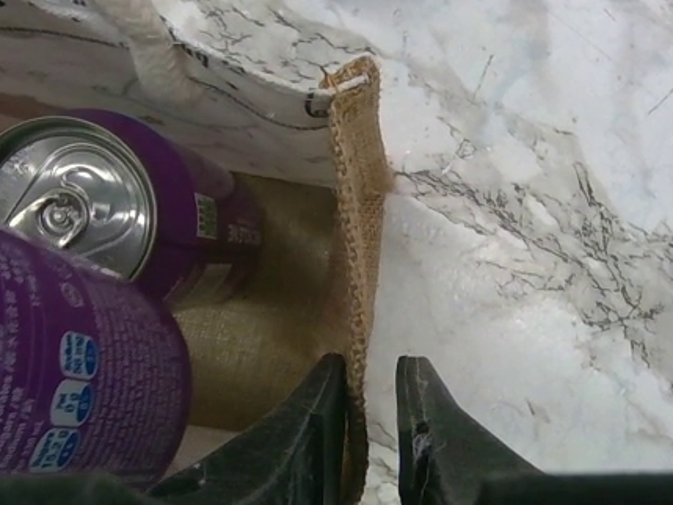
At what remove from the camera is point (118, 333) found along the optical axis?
13.3cm

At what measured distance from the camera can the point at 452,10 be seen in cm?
28.1

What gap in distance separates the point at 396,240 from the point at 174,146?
11.9 cm

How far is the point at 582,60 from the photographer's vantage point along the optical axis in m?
0.275

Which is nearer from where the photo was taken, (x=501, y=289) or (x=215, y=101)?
(x=215, y=101)

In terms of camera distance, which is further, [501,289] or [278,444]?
[501,289]

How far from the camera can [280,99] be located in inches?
5.50

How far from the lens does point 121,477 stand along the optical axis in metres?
0.135

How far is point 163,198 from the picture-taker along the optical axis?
177 millimetres

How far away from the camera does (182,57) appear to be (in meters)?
0.139

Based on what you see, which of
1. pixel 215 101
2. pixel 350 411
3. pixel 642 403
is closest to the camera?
pixel 350 411

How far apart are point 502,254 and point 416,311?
4.7 centimetres

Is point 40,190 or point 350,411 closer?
point 350,411

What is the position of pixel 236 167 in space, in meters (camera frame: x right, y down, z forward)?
(-0.042, -0.036, 0.272)

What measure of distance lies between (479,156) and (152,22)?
180 millimetres

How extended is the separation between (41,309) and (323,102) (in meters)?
0.067

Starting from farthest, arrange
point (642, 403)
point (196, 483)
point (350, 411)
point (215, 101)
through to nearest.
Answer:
point (642, 403)
point (215, 101)
point (350, 411)
point (196, 483)

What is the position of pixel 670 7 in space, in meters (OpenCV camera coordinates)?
(0.152, -0.112, 0.272)

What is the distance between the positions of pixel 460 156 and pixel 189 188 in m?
0.138

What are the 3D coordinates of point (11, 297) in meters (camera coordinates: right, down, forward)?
(-0.052, 0.007, 0.105)

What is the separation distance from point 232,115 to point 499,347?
0.545 ft

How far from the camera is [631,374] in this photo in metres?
0.271

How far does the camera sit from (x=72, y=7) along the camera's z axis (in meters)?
0.145
